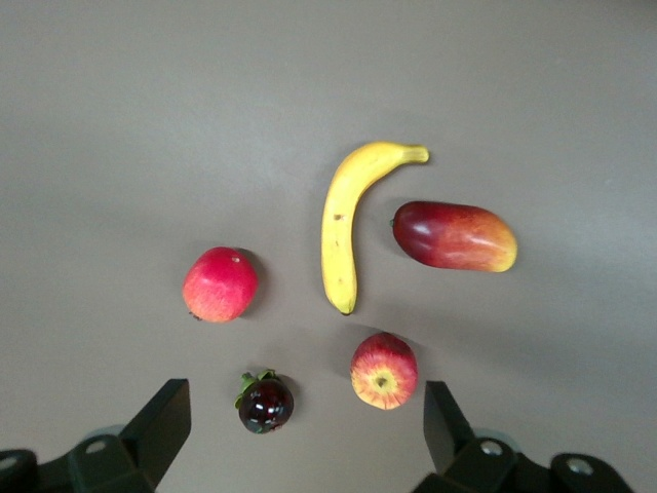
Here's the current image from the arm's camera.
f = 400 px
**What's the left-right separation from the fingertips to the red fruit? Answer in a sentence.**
Laterally, the red fruit lies away from the gripper tips by 4.0 inches left.

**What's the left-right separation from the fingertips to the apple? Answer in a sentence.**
Laterally, the apple lies away from the gripper tips by 2.4 inches right.

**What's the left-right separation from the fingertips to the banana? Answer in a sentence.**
Laterally, the banana lies away from the gripper tips by 0.9 inches right.

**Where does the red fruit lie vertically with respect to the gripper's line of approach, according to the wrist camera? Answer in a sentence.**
Looking through the wrist camera, the vertical separation between the gripper's forward line and the red fruit is 0.3 inches up.

